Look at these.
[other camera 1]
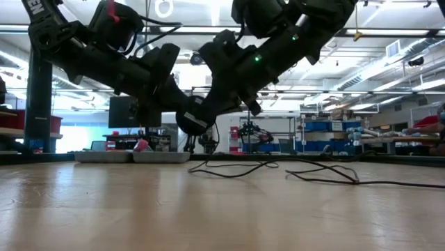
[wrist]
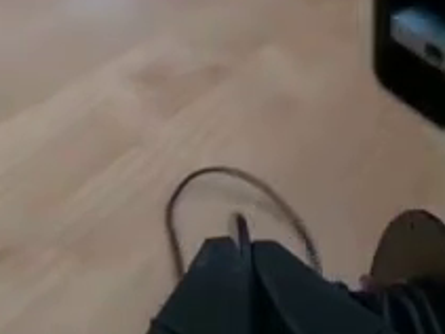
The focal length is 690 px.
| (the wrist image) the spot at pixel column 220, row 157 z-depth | 31.6 cm |
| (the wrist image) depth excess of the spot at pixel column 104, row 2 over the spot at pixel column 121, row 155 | 8.3 cm |
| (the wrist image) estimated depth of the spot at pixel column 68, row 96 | 30.4 cm |
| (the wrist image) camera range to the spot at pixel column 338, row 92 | 40.5 cm |
